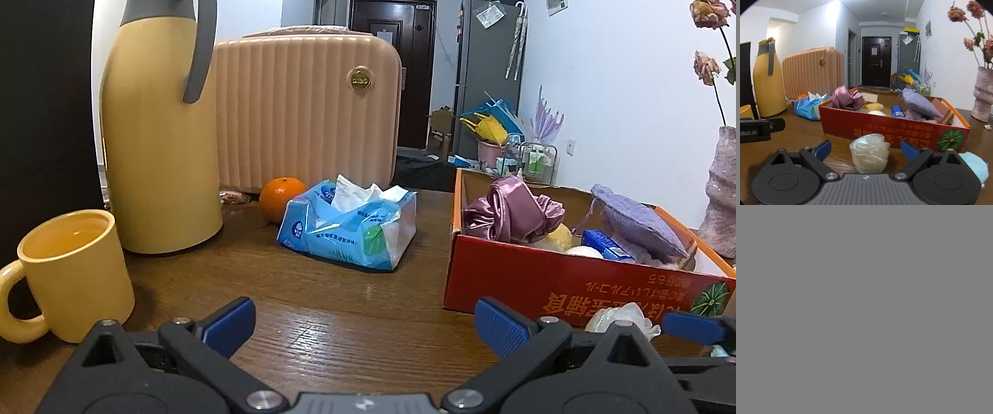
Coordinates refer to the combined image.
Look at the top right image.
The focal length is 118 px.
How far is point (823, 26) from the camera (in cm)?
217.0
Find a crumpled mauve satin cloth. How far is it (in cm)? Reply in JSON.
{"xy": [847, 97], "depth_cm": 24.7}
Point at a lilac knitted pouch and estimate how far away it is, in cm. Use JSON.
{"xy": [920, 102], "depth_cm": 22.6}
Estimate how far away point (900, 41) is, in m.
2.413
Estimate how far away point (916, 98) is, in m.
0.237
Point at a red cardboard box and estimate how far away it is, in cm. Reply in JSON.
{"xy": [882, 126], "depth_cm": 21.5}
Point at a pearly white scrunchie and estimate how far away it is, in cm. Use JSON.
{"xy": [869, 153], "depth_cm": 13.6}
